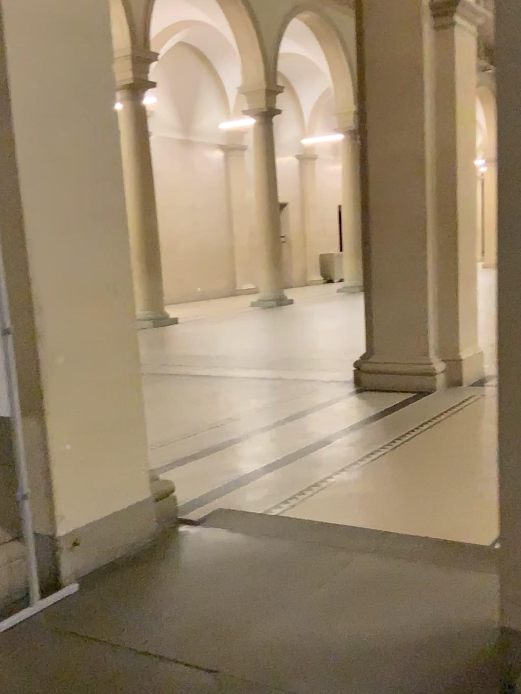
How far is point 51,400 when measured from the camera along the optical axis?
312 cm

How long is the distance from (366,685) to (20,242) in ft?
6.22

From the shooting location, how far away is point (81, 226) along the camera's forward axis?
3.24 m

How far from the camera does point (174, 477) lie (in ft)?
14.5

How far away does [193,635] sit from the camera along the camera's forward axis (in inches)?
108

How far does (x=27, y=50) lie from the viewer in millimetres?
3043

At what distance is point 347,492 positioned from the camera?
4.13 metres

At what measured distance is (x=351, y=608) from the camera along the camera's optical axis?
2859mm

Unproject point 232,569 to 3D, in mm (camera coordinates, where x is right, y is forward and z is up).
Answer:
(-115, 3271, -899)

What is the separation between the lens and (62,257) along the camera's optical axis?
317 centimetres

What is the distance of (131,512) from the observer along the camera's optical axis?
11.5ft

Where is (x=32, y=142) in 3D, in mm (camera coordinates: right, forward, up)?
(-843, 3052, 753)

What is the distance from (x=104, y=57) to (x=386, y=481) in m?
2.45

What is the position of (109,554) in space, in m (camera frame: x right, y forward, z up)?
(-0.63, 3.36, -0.86)

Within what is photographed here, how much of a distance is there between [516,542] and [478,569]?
3.26 ft
